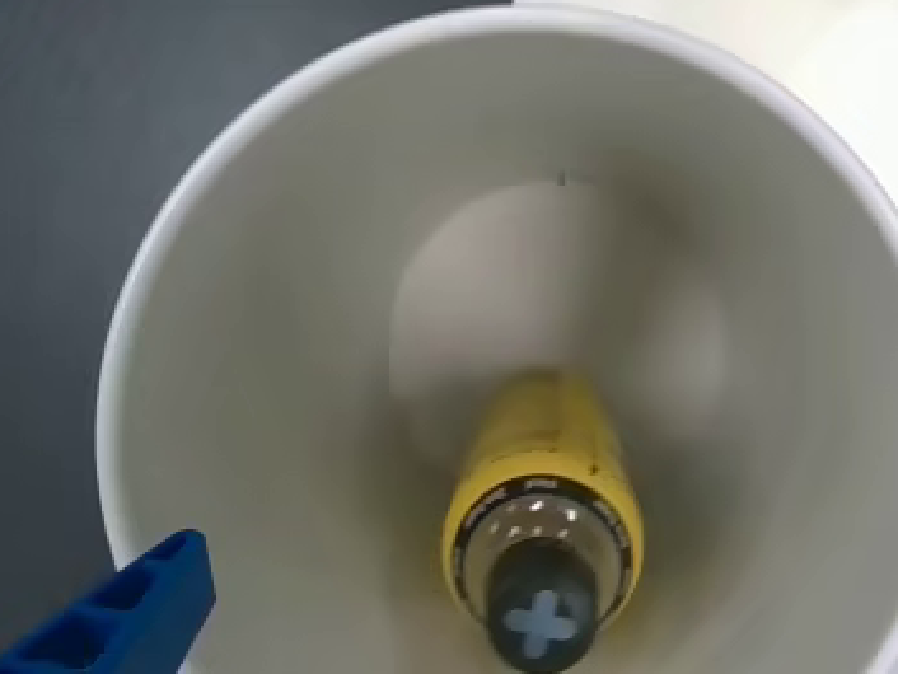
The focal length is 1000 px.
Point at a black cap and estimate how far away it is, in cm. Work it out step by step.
Position in the image: (535, 604)
Edges: (541, 540), (541, 672)
Size in the image = 672 - 540 = 132 px
Physical size ≈ 3.3 cm
Distance = focal length * physical size / size in the image = 1000 * 3.3 / 132 = 25.0 cm
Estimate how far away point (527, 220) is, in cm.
46.0
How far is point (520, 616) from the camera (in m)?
0.248
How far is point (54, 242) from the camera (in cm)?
121.9
